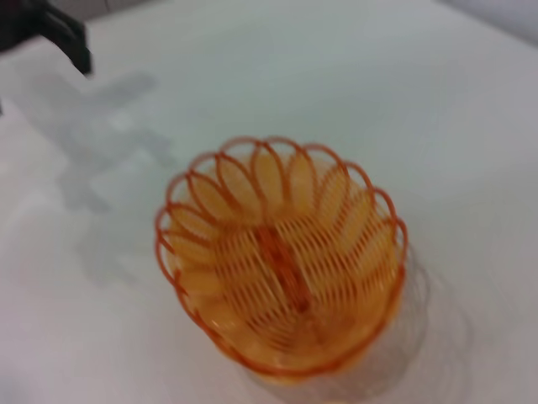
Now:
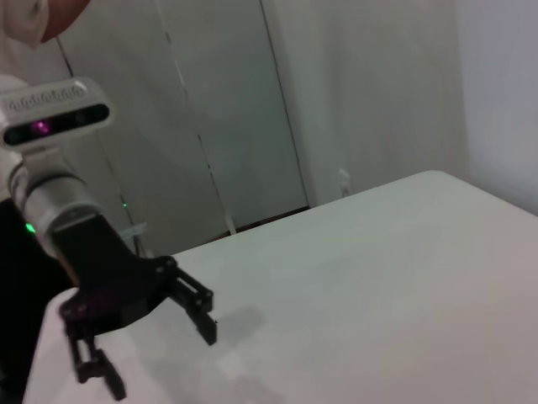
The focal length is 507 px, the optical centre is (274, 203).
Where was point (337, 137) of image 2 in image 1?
out of view
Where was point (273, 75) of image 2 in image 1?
out of view
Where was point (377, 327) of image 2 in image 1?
[253, 87]
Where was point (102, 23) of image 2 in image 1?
out of view
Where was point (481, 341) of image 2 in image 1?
[344, 90]
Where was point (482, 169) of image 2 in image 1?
out of view
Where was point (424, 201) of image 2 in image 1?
out of view
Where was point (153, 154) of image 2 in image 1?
out of view
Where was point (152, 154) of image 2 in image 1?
out of view
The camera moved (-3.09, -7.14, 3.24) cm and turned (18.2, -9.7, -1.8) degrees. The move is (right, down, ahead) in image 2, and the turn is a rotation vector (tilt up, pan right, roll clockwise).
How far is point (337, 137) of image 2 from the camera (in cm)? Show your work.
In image 1: out of view, so can't triangulate
Estimated depth: about 136.4 cm
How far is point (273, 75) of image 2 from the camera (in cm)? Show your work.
In image 1: out of view, so can't triangulate
Estimated depth: about 167.9 cm
